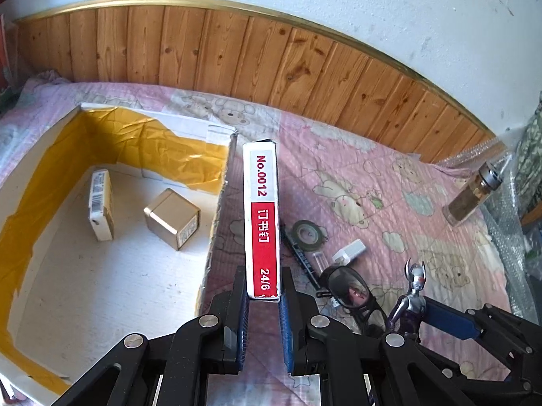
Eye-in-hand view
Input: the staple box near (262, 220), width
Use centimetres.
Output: about 1.4 cm
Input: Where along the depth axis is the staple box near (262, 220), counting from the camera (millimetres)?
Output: about 101 mm
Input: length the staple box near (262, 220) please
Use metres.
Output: about 0.068 m
